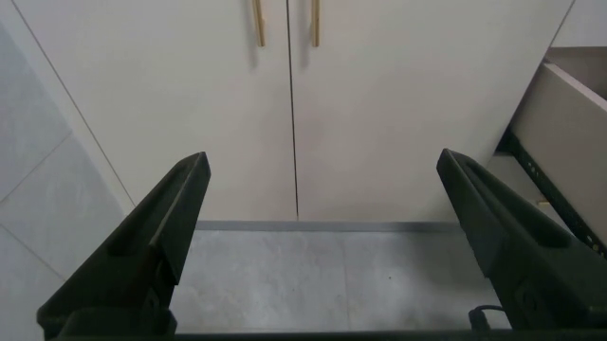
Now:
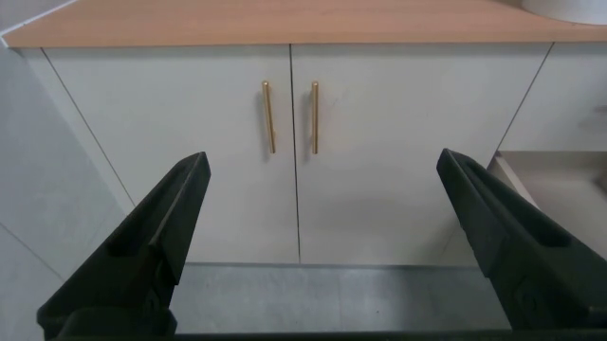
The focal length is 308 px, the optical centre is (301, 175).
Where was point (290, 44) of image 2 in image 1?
out of view
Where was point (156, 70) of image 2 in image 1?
out of view
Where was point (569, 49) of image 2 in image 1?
out of view
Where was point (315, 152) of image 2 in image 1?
[315, 46]
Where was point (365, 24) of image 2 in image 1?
out of view
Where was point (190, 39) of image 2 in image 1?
out of view
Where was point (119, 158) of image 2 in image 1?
[69, 65]
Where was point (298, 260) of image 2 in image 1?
[295, 217]
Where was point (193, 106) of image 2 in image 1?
out of view
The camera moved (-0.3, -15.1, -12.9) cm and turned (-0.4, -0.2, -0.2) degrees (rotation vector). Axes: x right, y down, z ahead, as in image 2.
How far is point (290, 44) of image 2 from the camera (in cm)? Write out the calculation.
Match in image 1: out of view, so can't triangulate
Depth by eye ~ 46.1 cm
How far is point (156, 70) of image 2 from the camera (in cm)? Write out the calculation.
Match in image 1: out of view, so can't triangulate
Depth by eye ~ 49.0 cm
